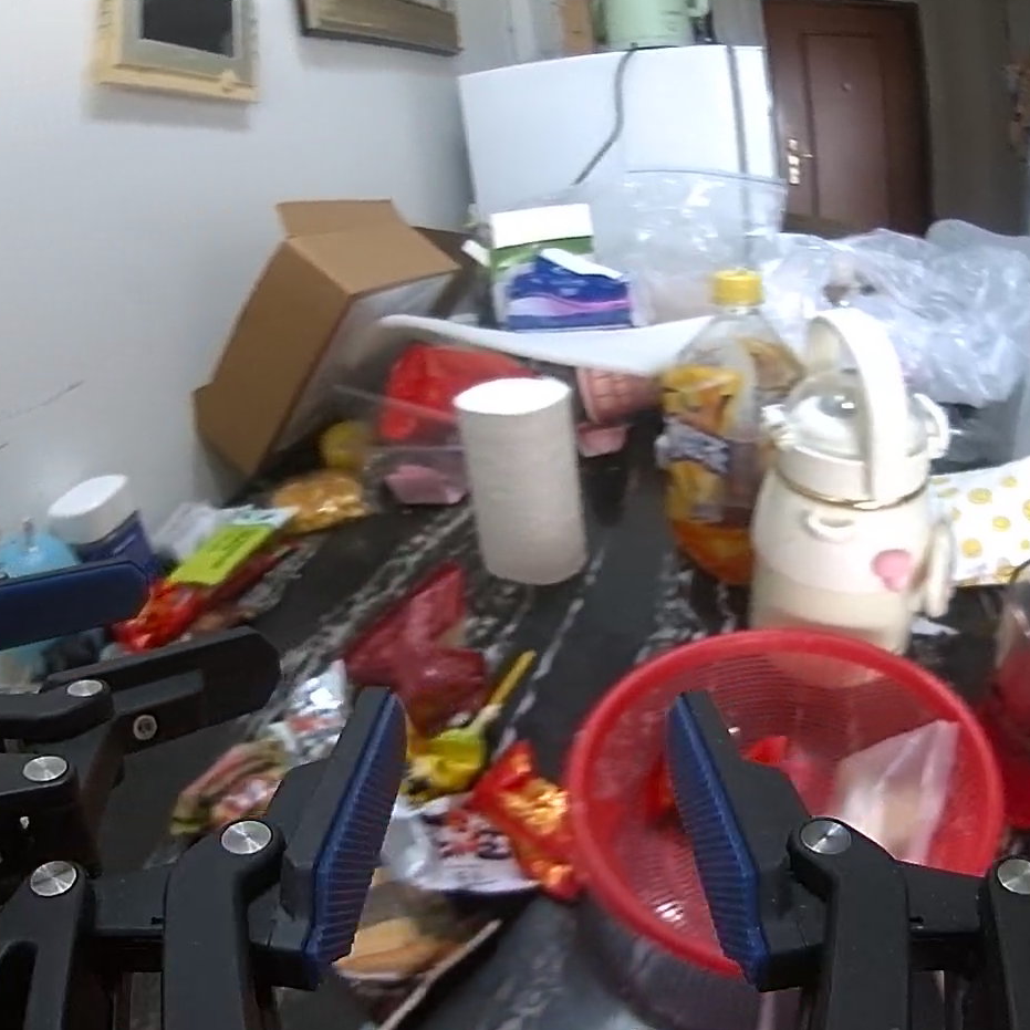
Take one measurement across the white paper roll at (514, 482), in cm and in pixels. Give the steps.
Actual size ≈ 7.2 cm
Edges: (471, 488), (577, 475)
Apparent size = √((577 − 471)² + (488 − 475)²) = 107 px
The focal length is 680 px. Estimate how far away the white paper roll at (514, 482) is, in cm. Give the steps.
Distance = focal length × actual size / apparent size = 680 × 7.2 / 107 = 45.8 cm
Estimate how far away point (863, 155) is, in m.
3.033
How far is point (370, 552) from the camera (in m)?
0.545
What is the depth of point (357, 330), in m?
0.594
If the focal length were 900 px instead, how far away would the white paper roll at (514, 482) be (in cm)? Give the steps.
Distance = focal length × actual size / apparent size = 900 × 7.2 / 107 = 60.6 cm
